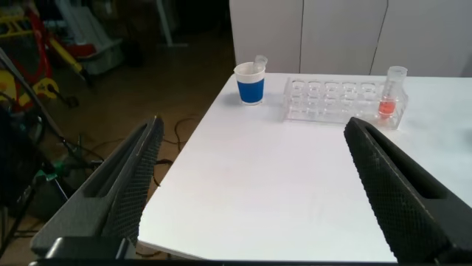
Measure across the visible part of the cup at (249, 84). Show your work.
Actual span ≈ 10.9 cm
Edge pixels: (249, 62), (249, 104)
Apparent span = 104 - 62 = 42 px
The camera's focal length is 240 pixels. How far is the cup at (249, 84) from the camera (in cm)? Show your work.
Depth = focal length × actual span / apparent span = 240 × 10.9 / 42 = 62.3 cm
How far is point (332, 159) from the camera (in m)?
0.450
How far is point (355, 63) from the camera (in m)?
1.350
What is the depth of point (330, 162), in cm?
44.4
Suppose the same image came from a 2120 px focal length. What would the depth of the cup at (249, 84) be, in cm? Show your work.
Depth = focal length × actual span / apparent span = 2120 × 10.9 / 42 = 550.2 cm
